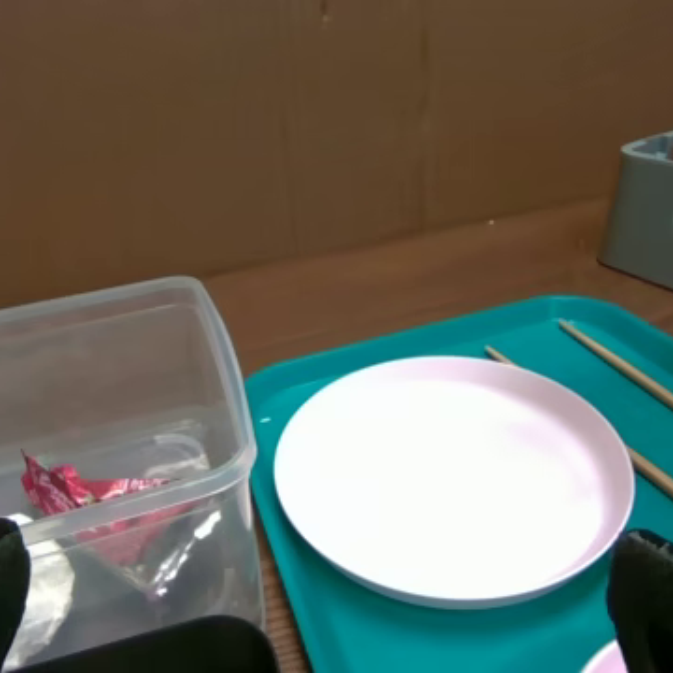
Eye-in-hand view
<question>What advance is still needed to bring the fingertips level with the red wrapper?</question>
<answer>~19.7 centimetres</answer>
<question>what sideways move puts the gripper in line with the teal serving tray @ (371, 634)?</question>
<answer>2.3 centimetres right</answer>
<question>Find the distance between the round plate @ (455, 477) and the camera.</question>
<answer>~33.7 centimetres</answer>
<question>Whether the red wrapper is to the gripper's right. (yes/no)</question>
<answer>no</answer>
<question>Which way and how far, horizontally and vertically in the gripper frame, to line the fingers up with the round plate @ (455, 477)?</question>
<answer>7.5 centimetres right, 14.5 centimetres down</answer>
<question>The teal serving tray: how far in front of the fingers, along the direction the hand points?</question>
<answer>~11.1 centimetres</answer>
